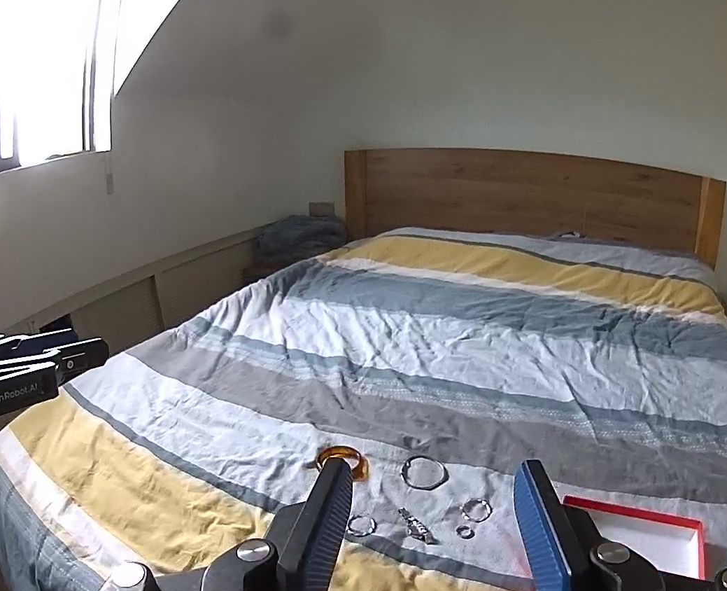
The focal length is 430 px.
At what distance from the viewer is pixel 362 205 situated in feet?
7.35

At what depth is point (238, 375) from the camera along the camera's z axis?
3.069 ft

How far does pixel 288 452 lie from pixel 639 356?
86.5 cm

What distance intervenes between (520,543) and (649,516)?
18.0 centimetres

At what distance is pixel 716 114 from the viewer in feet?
4.40

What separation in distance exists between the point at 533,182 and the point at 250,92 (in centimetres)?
150.2

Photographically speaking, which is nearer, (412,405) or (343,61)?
(412,405)

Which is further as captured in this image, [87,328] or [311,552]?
[87,328]

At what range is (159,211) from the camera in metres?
1.74

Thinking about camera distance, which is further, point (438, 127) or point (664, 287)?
point (438, 127)

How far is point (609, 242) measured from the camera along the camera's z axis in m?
1.59

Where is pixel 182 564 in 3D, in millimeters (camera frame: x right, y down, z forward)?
(-254, 334, 451)

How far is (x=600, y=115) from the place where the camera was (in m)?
1.63

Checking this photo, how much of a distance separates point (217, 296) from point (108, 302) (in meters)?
0.66

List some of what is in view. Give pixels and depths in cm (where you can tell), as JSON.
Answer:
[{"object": "silver clip", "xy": [417, 525], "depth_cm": 50.8}, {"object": "amber bangle", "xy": [347, 454]}, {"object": "thin silver bangle", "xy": [423, 472]}]

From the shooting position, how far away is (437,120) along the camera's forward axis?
198.6cm

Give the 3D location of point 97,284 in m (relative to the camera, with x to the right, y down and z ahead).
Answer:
(-1.079, -0.083, 1.506)

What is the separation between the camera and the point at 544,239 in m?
1.65
